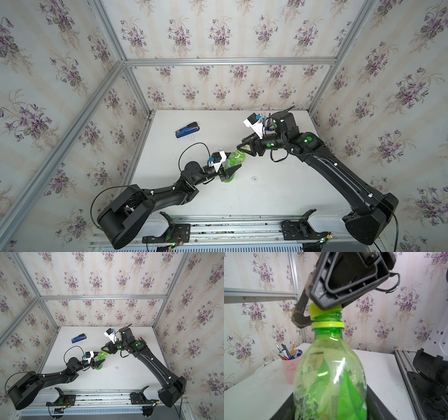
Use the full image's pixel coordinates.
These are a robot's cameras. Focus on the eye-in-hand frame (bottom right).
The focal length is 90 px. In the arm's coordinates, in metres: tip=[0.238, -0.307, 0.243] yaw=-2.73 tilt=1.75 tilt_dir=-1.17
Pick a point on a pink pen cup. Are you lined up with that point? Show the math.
Pink pen cup: pixel (291, 365)
Spot straight below the gripper: (333, 388)
Offset right in the image ≈ -0.179 m
Offset up in the image ≈ 0.259 m
Image right, in the arm's axes = (cos(yaw), sin(yaw)) = (cos(-2.73), sin(-2.73)) = (-0.916, -0.400)
Image up, in the arm's axes = (-sin(yaw), cos(yaw)) = (0.400, -0.916)
Move = offset right × image right + offset up × image up = -0.179 × (-0.916, -0.400) + 0.259 × (0.400, -0.916) = (0.268, -0.166) m
New position = tip + move = (0.238, -0.307) + (0.268, -0.166) = (0.506, -0.473) m
Distance to move = √(0.268² + (-0.166)²) = 0.315 m
Lined up (within 0.02 m)? 0.315 ≥ 0.02, so no
